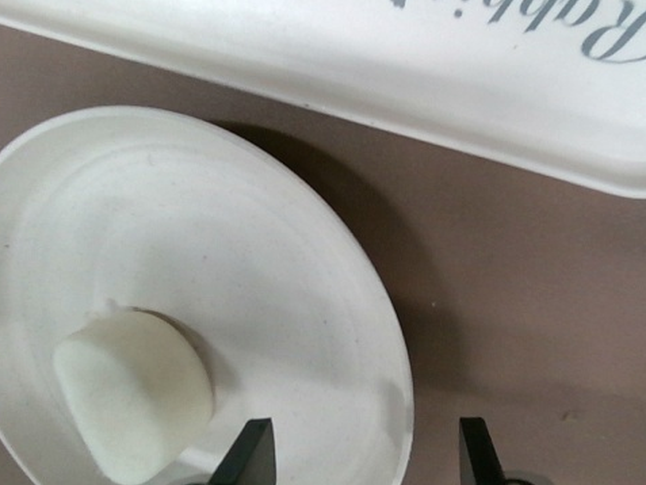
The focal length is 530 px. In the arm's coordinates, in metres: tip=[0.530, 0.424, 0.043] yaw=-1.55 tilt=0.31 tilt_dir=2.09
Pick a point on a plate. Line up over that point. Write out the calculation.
Plate: at (115, 207)
Spot straight below the gripper: (389, 399)
Gap right in the picture ≈ -0.115 m
Gap up in the picture ≈ 0.064 m
Picture right, in the arm's axes = (cos(yaw), sin(yaw)) = (cos(-1.55), sin(-1.55)) = (0.021, -1.000)
Picture up, in the arm's axes = (-sin(yaw), cos(yaw)) = (1.000, 0.021)
Move = gap right * picture right + gap up * picture up = -0.115 * (0.021, -1.000) + 0.064 * (1.000, 0.021) = (0.062, 0.116) m
Goal = tip + move = (0.530, 0.424) + (0.062, 0.116) = (0.592, 0.540) m
Distance to move = sqrt(0.062^2 + 0.116^2) = 0.132 m
Lined up before the move (within 0.02 m)? 0.132 >= 0.02, so no
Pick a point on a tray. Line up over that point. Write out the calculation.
Tray: at (627, 60)
Spot straight below the gripper: (389, 399)
Gap right in the picture ≈ 0.071 m
Gap up in the picture ≈ 0.114 m
Picture right, in the arm's axes = (cos(yaw), sin(yaw)) = (cos(-1.55), sin(-1.55)) = (0.021, -1.000)
Picture up, in the arm's axes = (-sin(yaw), cos(yaw)) = (1.000, 0.021)
Move = gap right * picture right + gap up * picture up = 0.071 * (0.021, -1.000) + 0.114 * (1.000, 0.021) = (0.115, -0.069) m
Goal = tip + move = (0.530, 0.424) + (0.115, -0.069) = (0.645, 0.355) m
Distance to move = sqrt(0.115^2 + (-0.069)^2) = 0.134 m
Lined up before the move (within 0.02 m)? 0.134 >= 0.02, so no
